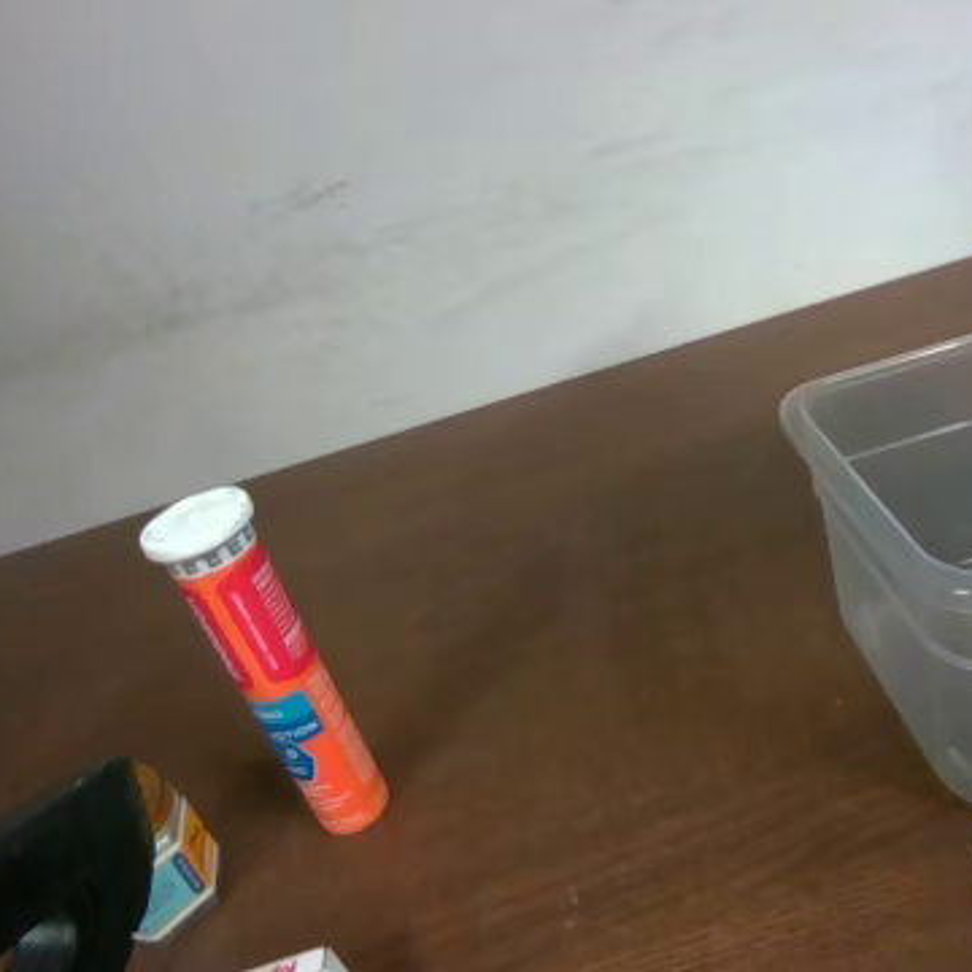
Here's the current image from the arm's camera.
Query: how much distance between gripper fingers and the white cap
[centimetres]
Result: 20.4 cm
